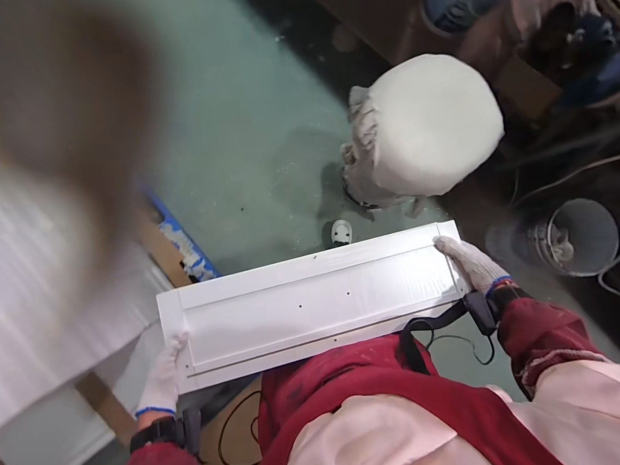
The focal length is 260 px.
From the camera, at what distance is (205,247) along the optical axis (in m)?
1.159

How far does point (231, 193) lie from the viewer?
4.075ft

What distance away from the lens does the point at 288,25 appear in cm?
127.5

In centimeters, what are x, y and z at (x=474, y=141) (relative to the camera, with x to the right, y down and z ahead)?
(42.2, -23.5, 67.9)

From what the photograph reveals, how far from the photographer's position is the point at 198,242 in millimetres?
1146

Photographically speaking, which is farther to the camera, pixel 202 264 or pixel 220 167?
pixel 220 167

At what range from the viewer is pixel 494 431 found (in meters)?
0.180

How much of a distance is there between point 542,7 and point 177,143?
1599mm

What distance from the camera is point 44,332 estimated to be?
51.7 cm

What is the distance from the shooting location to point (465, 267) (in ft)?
1.679

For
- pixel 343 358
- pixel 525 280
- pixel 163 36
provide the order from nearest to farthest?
pixel 343 358, pixel 163 36, pixel 525 280

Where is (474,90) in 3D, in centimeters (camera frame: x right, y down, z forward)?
(40.6, -35.1, 65.3)

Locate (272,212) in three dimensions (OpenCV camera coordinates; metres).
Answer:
(-0.177, -0.097, 1.253)

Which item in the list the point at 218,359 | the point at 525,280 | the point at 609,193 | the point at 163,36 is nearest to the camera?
the point at 218,359

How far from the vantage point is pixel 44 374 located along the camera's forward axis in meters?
0.460

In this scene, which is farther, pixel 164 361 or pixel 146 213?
pixel 146 213

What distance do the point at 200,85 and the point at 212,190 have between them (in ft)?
1.665

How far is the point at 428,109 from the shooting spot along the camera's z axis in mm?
644

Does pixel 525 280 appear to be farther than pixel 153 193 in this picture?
Yes

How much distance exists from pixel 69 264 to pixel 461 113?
108.1 cm

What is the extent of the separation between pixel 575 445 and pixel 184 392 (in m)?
0.513

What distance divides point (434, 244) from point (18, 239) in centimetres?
92.9

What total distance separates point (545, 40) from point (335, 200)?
3.366 feet
